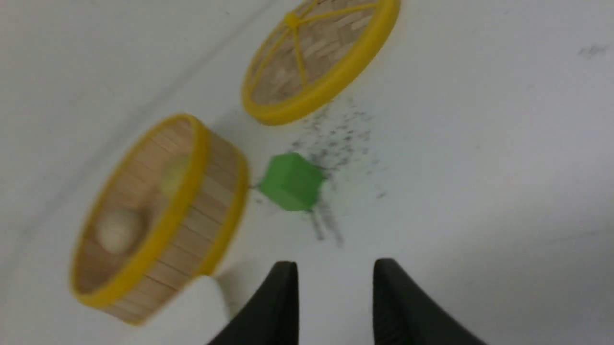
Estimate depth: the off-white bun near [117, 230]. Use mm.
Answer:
408 mm.
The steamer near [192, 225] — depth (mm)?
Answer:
360 mm.
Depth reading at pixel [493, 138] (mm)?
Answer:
264 mm.
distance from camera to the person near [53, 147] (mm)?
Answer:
No person in view, so I can't say.
